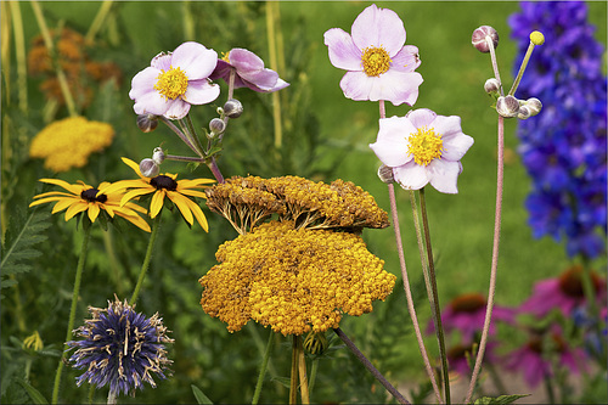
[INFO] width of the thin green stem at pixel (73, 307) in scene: 0.4 cm
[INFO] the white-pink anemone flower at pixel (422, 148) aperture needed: 5.1 cm
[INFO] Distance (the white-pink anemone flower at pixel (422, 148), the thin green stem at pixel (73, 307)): 25.5 cm
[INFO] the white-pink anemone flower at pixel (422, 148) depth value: 68.7 cm
